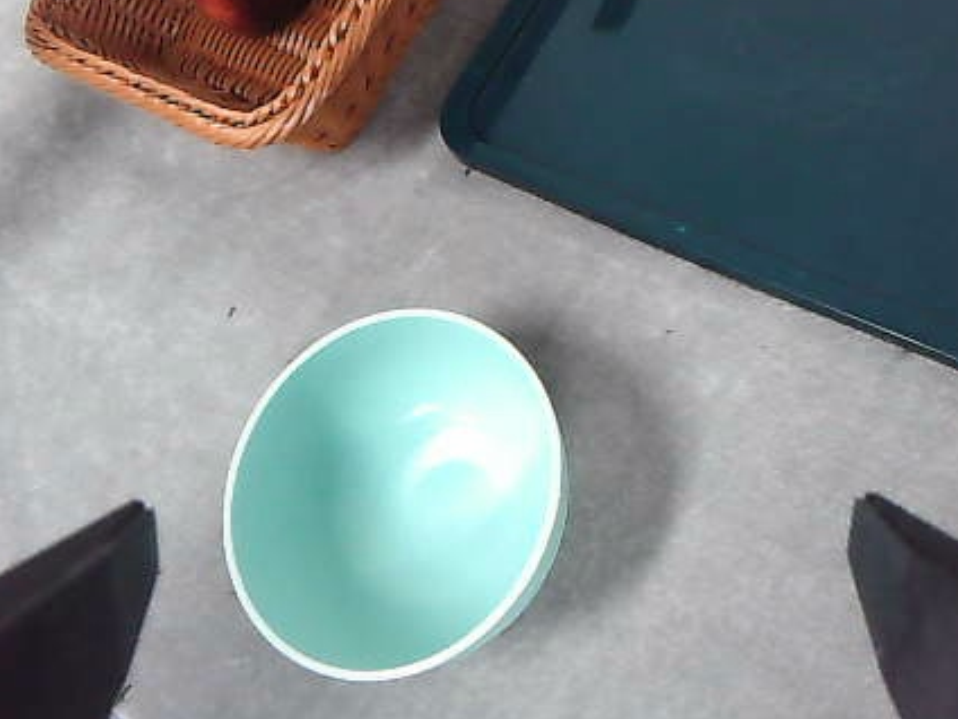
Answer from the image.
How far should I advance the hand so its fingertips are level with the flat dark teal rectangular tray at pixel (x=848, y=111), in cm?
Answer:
27
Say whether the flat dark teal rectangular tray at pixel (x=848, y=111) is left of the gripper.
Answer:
No
